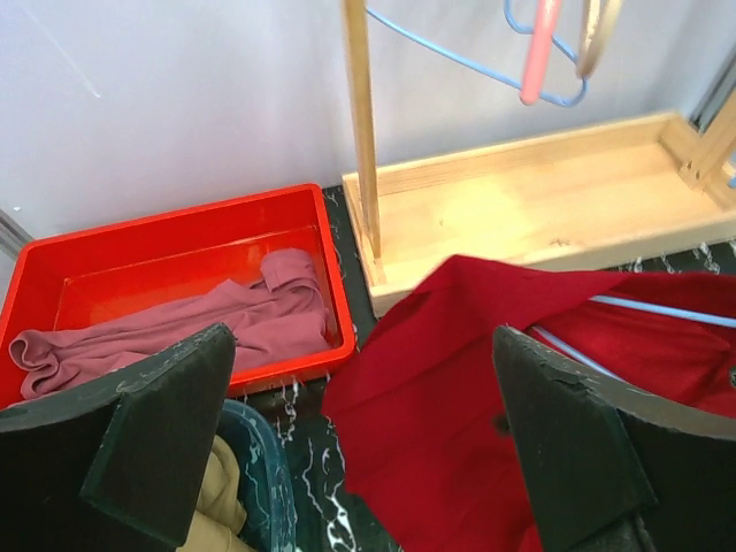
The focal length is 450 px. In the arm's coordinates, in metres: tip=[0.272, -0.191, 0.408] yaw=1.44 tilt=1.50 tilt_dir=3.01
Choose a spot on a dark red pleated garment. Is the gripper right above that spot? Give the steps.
Dark red pleated garment: pixel (412, 405)
Going straight down, the gripper lands at: (391, 518)
Offset right in the picture ≈ 0.024 m
Offset up in the picture ≈ 0.092 m
Picture right, in the arm's axes = (cos(yaw), sin(yaw)) = (cos(1.44), sin(1.44)) = (0.130, 0.991)
Picture up, in the arm's axes = (-sin(yaw), cos(yaw)) = (-0.991, 0.130)
Move = offset right × picture right + offset up × picture up = 0.024 × (0.130, 0.991) + 0.092 × (-0.991, 0.130) = (-0.088, 0.036) m
Goal = tip + move = (0.272, -0.191) + (-0.088, 0.036) = (0.184, -0.155) m
Length of the move = √((-0.088)² + 0.036²) = 0.095 m
Lined up (within 0.02 m)? 0.095 ≥ 0.02, so no
